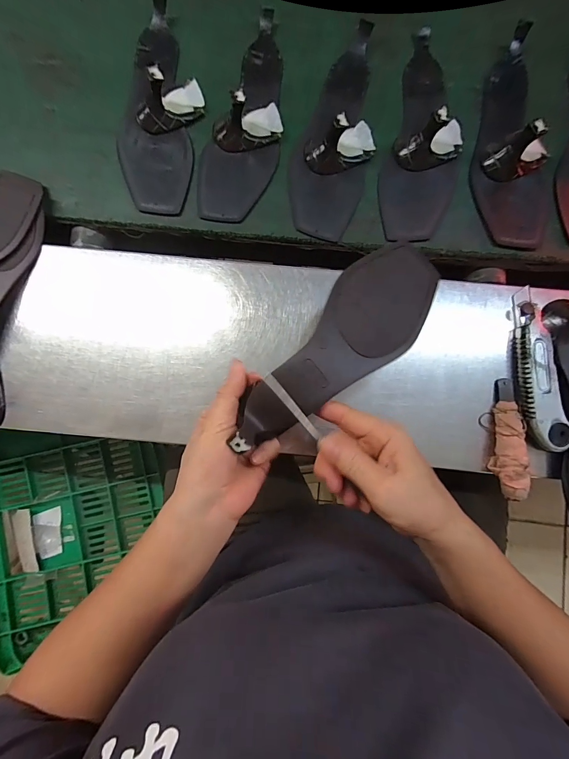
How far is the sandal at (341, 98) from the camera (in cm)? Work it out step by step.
Edges: (360, 19), (329, 243)
Actual size ~ 24.5 cm
Size in the image = sqrt((360 - 329)**2 + (243 - 19)**2) = 226 px
Focal length ~ 350 px
Distance = focal length * actual size / size in the image = 350 * 24.5 / 226 = 37.9 cm
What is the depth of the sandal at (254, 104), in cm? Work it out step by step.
Edges: (274, 26), (197, 210)
Actual size ~ 21.8 cm
Size in the image = sqrt((274 - 197)**2 + (210 - 26)**2) = 199 px
Distance = focal length * actual size / size in the image = 350 * 21.8 / 199 = 38.3 cm
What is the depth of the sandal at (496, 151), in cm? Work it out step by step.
Edges: (519, 21), (519, 249)
Actual size ~ 24.5 cm
Size in the image = 249 - 21 = 228 px
Distance = focal length * actual size / size in the image = 350 * 24.5 / 228 = 37.6 cm
